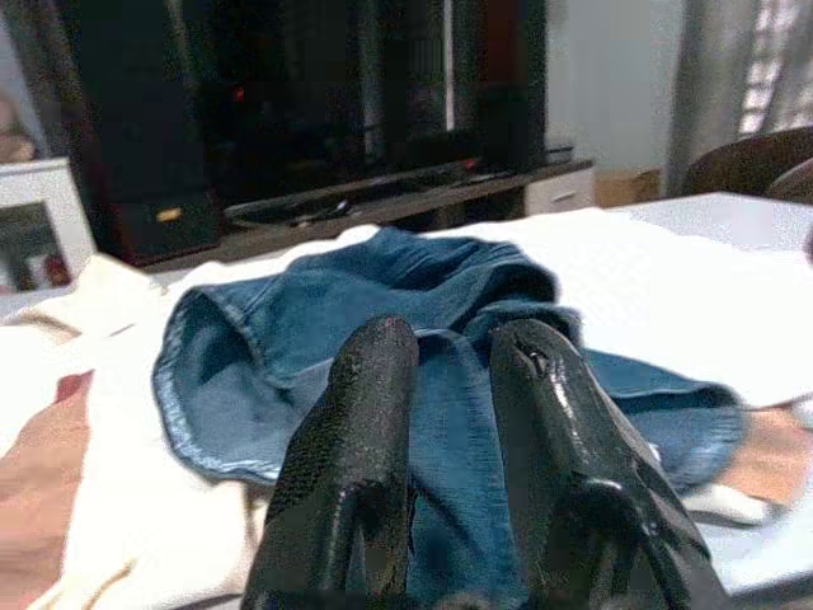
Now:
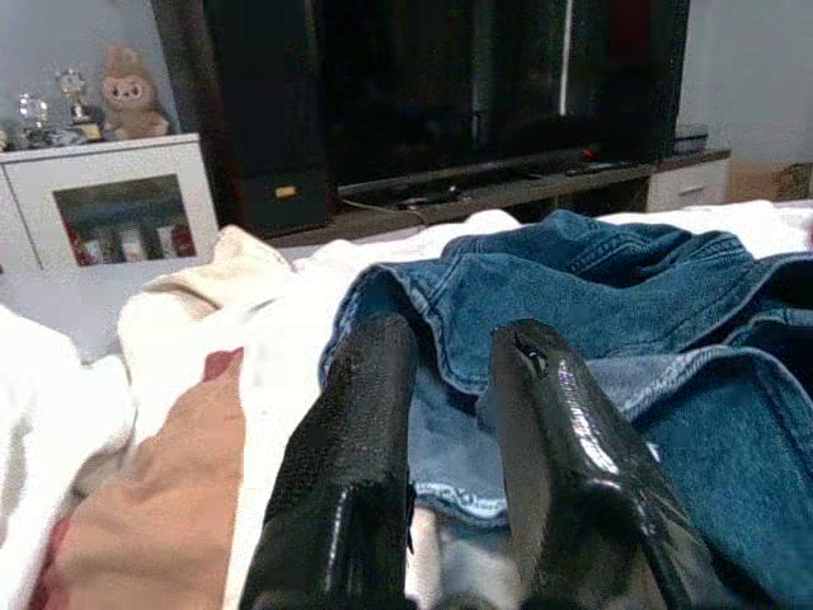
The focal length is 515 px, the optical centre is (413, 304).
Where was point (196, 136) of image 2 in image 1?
[64, 161]
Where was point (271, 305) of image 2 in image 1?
[130, 329]
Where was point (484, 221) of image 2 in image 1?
[353, 237]
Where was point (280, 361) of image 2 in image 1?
[131, 379]
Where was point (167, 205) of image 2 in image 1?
[35, 234]
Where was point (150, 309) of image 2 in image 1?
[10, 341]
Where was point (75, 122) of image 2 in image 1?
out of view
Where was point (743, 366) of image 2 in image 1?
moved
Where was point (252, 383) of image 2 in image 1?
[100, 400]
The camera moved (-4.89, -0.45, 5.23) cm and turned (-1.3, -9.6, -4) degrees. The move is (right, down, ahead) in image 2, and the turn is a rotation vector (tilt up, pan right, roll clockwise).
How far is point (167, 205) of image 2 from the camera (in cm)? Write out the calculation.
Same point in image 1: (35, 234)
Lens distortion: small
Without the rotation = (35, 234) rotated by (1.3, 9.6, 4) degrees = (159, 209)
Shift in x = 159 − 167 = -8 px, too small to triangulate
Depth by eye ≈ 119.5 cm
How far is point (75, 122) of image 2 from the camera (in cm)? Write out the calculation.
Same point in image 1: out of view, so can't triangulate
Depth by eye ≈ 125.9 cm
